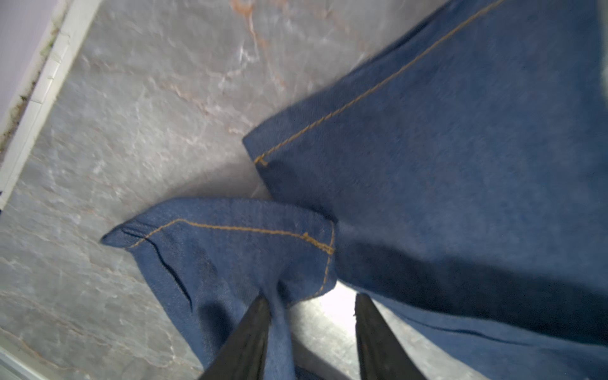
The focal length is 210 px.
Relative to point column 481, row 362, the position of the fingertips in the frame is higher.
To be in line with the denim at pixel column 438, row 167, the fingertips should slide 7.3 centimetres right.
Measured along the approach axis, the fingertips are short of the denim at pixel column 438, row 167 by 4.6 centimetres.
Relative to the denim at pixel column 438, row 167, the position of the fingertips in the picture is lower.
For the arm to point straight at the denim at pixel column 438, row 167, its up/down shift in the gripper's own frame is 4.5 centimetres up.
